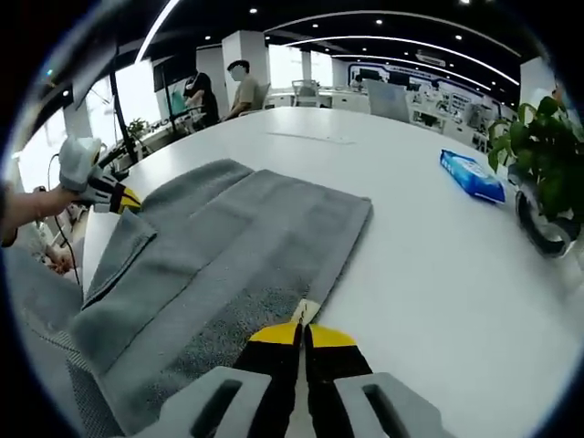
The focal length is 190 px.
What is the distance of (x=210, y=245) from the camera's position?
6.14 inches

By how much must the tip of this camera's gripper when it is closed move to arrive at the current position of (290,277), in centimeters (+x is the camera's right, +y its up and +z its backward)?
(-1.7, 2.3, -0.9)

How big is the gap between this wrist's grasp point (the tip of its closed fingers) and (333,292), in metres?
0.022

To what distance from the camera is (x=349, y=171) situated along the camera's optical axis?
0.957 ft

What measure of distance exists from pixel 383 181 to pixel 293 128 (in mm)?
394

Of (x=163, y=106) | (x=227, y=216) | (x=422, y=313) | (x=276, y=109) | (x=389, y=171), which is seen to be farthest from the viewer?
(x=163, y=106)

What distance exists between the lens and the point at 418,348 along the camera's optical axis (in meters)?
0.098

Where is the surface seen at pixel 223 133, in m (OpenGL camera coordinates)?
(-0.275, 0.361, -0.594)

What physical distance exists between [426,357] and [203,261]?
18.6 centimetres

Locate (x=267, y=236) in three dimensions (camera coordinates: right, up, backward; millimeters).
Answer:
(-26, -3, -163)

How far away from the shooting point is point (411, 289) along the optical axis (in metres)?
0.133

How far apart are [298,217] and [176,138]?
7.475 ft

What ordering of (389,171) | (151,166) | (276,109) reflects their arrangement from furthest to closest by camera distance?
(276,109) > (151,166) > (389,171)

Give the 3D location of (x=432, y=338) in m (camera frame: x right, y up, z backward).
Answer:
(0.097, -0.077, -0.100)

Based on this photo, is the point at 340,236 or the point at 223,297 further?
the point at 340,236

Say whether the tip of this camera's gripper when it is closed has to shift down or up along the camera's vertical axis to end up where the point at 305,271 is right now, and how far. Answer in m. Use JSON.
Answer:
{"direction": "up", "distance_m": 0.027}

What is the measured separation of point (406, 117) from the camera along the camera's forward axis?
1.303 meters

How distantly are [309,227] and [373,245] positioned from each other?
63mm

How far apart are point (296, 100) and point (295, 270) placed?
3244mm

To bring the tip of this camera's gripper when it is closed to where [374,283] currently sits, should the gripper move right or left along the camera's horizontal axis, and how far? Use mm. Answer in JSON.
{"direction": "right", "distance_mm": 49}

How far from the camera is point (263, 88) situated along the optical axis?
1.690 meters

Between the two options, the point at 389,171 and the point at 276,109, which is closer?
the point at 389,171

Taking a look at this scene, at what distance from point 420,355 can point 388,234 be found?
0.398ft

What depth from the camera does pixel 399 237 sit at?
0.176 metres

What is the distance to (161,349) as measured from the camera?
0.087 meters

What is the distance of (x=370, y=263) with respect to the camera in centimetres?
15.7
